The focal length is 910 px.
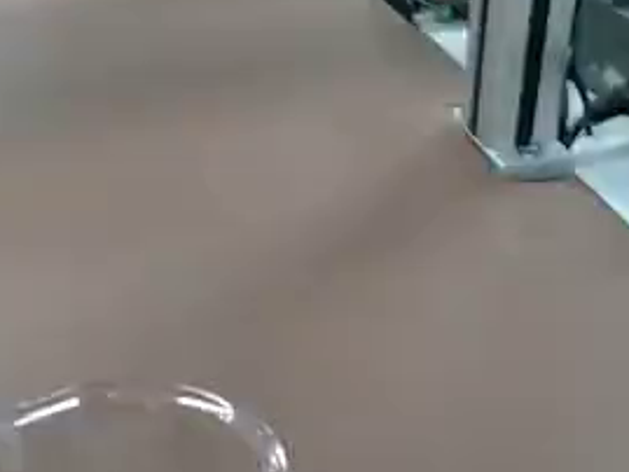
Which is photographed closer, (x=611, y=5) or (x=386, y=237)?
(x=386, y=237)

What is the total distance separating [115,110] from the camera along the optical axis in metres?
0.568

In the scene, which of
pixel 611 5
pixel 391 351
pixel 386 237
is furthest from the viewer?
pixel 611 5

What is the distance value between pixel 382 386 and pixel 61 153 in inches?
10.46

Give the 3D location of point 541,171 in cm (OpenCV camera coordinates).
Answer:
(11.4, -3.3, 48.4)

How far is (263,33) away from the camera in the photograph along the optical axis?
0.677 meters

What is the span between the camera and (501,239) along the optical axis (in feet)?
1.423

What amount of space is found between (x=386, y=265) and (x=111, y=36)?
36.8 cm

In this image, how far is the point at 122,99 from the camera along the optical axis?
1.911ft

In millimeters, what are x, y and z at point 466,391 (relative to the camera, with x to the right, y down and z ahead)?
(55, 58, 346)

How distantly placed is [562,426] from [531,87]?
0.688 ft

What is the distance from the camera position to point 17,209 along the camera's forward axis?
1.521 ft

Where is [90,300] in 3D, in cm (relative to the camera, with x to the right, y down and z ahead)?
(-10.0, 2.9, 39.3)

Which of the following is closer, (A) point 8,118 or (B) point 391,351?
(B) point 391,351

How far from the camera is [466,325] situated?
37.9 centimetres

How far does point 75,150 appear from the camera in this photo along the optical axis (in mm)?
521

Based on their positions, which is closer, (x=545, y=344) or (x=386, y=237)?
(x=545, y=344)

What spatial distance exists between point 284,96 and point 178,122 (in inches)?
2.84

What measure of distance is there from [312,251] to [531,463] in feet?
0.498

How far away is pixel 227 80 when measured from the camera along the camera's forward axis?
1.982 feet

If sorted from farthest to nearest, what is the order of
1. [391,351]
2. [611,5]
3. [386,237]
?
[611,5] > [386,237] > [391,351]

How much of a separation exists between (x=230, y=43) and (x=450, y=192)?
10.31 inches

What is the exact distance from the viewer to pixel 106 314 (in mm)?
385
